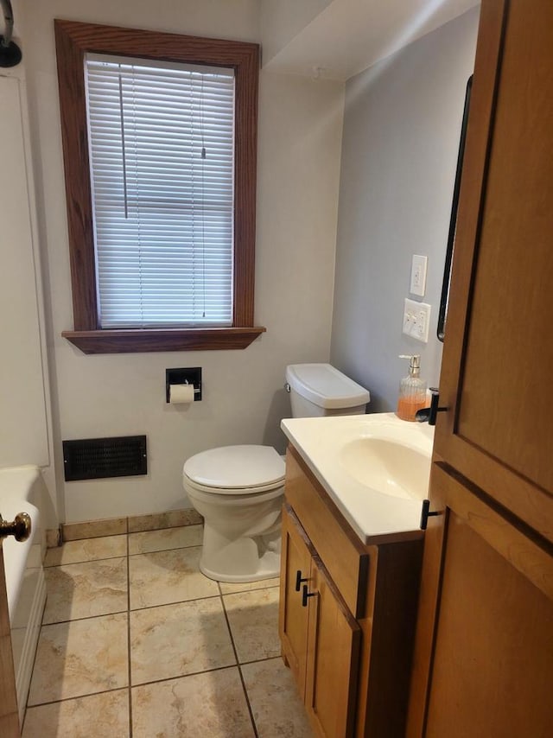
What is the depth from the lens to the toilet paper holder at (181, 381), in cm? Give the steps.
Edges: (165, 385), (202, 385)
Physical size across the view ≈ 16.8 cm
Apparent size = 202 - 165 = 37 px
Focal length ≈ 550 px
Depth = focal length · physical size / apparent size = 550 · 16.8 / 37 = 249.7 cm
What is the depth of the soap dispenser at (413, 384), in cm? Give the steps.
Edges: (415, 355), (411, 421)
Physical size across the view ≈ 20.7 cm
Apparent size = √((415 - 411)² + (421 - 355)²) = 66 px
Depth = focal length · physical size / apparent size = 550 · 20.7 / 66 = 172.5 cm
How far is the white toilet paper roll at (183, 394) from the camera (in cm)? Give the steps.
Edges: (169, 394), (194, 394)
Physical size across the view ≈ 11.1 cm
Apparent size = 194 - 169 = 25 px
Depth = focal length · physical size / apparent size = 550 · 11.1 / 25 = 244.2 cm
